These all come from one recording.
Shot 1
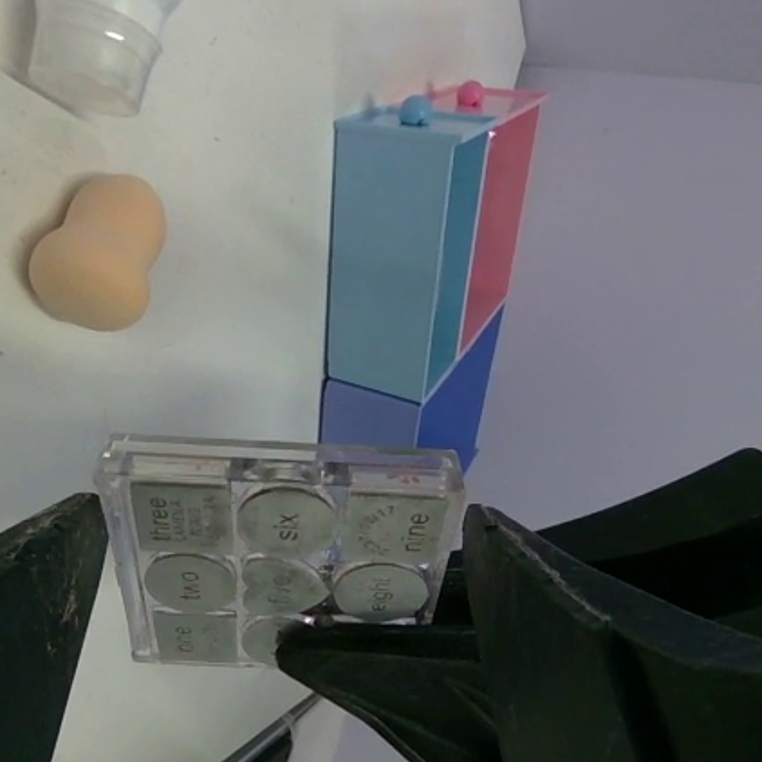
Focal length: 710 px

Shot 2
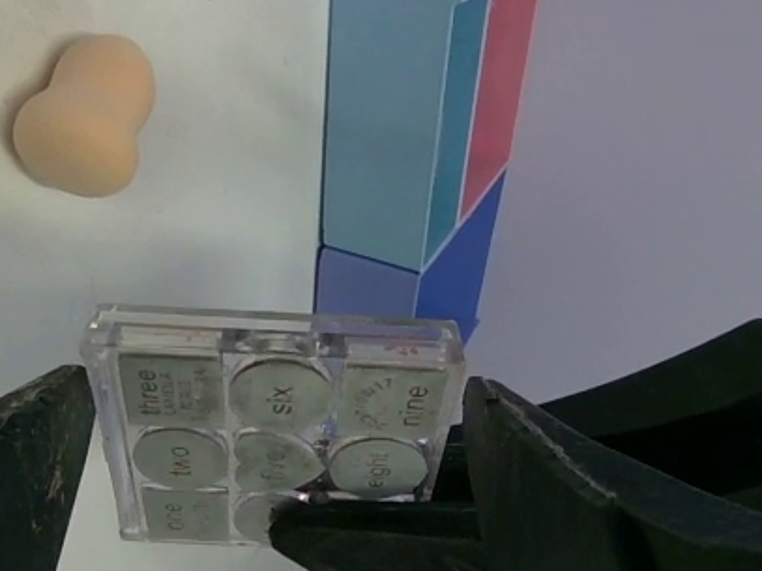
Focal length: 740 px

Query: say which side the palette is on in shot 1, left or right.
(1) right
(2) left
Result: 2
